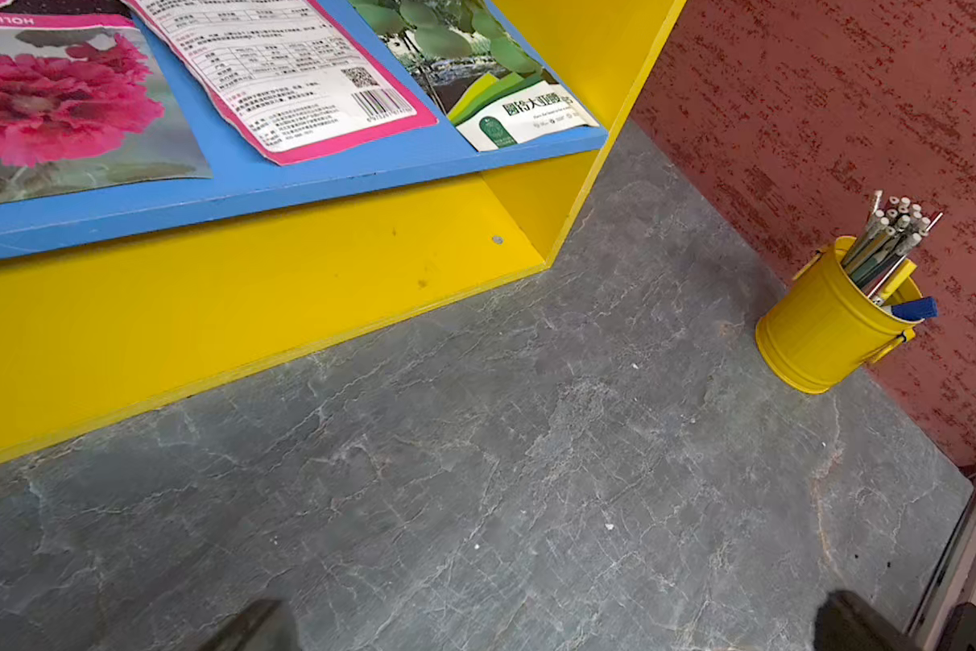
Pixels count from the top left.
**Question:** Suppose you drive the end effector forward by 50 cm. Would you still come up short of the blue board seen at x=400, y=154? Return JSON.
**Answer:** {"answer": false}

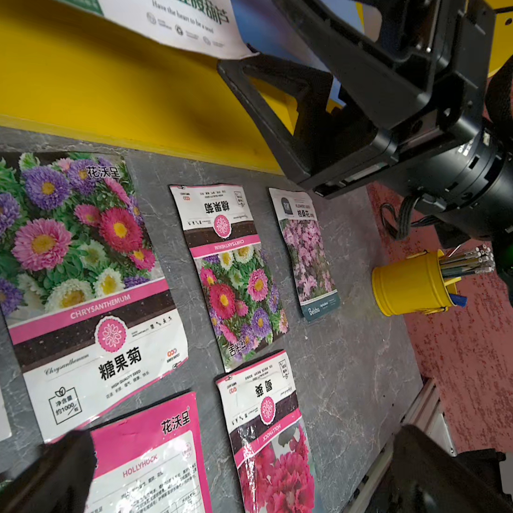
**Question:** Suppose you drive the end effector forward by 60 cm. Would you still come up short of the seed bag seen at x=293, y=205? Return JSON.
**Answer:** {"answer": false}

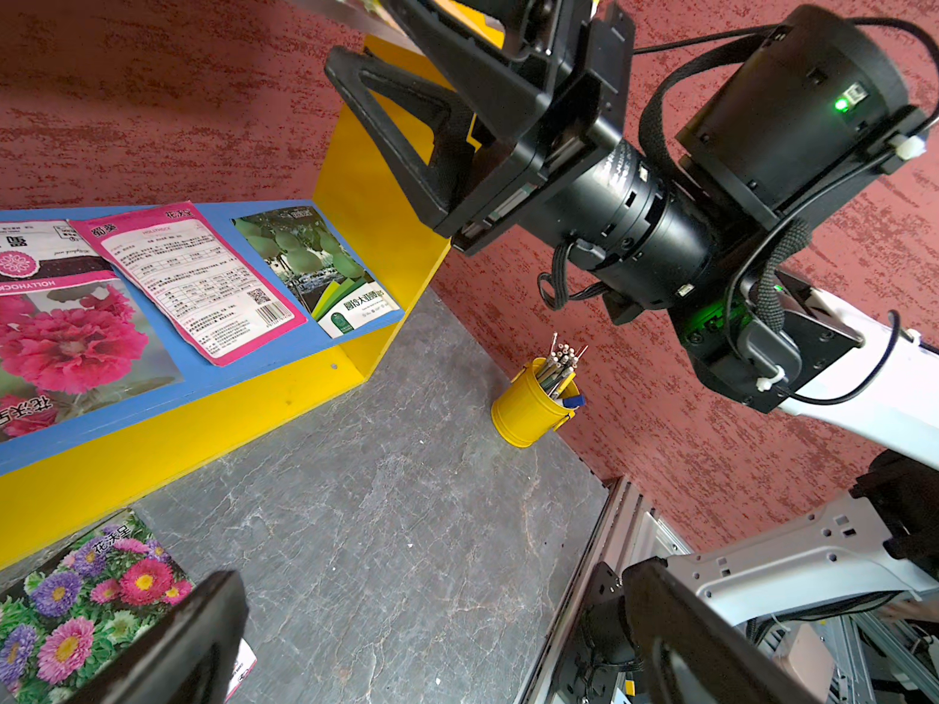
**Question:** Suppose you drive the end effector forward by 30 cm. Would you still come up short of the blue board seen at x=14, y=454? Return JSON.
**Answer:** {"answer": false}

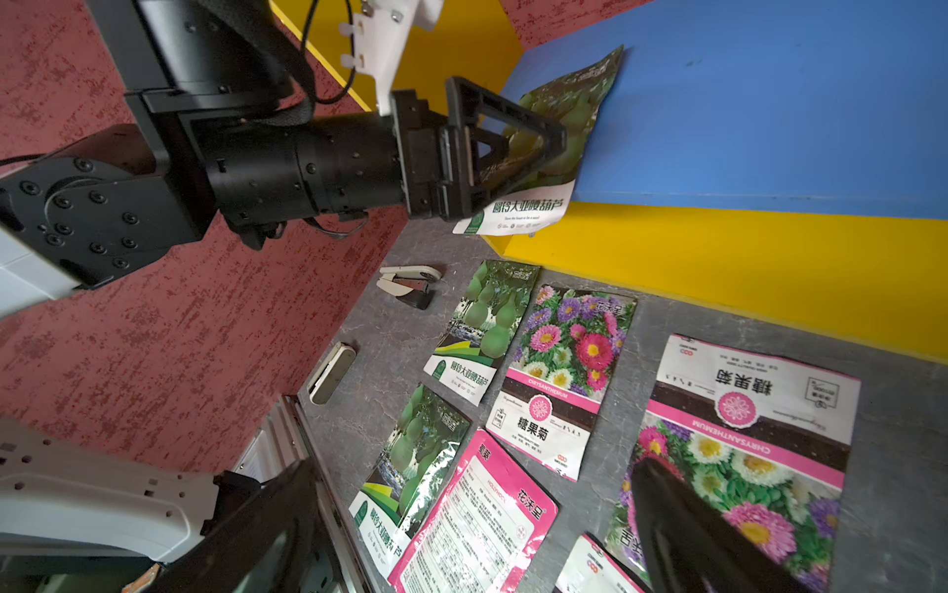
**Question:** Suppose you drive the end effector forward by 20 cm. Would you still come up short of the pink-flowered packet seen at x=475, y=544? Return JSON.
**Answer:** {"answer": false}

